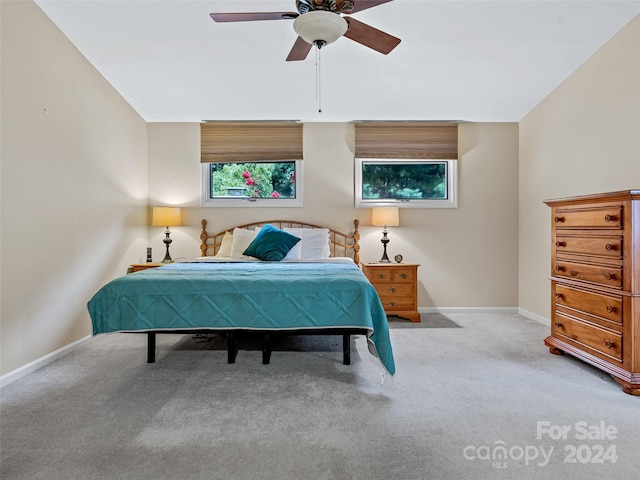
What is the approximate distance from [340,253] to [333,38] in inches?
113

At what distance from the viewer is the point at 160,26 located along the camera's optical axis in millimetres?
3027

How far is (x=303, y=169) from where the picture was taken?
4.62 m

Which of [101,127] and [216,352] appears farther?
[101,127]

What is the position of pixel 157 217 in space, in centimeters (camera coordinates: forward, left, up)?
(429, 194, 27)

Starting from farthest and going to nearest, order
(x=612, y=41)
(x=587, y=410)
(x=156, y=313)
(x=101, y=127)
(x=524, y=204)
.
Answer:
(x=524, y=204)
(x=101, y=127)
(x=612, y=41)
(x=156, y=313)
(x=587, y=410)

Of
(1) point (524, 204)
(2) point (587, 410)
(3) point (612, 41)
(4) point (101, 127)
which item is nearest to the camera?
(2) point (587, 410)

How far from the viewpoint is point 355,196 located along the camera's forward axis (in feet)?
15.2

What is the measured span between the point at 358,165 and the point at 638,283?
121 inches

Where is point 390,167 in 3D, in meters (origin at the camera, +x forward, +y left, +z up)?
(4.73, -0.93, 0.95)

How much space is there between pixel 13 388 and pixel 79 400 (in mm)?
601

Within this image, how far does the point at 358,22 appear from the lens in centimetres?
214

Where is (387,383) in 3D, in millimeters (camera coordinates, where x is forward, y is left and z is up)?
(2410, -451, -960)

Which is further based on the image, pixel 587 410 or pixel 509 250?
pixel 509 250

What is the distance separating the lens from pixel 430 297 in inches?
181

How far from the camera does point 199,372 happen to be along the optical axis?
8.59 ft

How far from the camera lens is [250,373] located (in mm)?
2594

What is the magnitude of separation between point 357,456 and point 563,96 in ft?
12.8

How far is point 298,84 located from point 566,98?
8.87ft

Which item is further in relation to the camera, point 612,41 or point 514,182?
point 514,182

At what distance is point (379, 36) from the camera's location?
228 centimetres

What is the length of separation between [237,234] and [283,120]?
5.10 ft

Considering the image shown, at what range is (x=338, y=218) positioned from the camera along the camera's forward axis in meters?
4.62
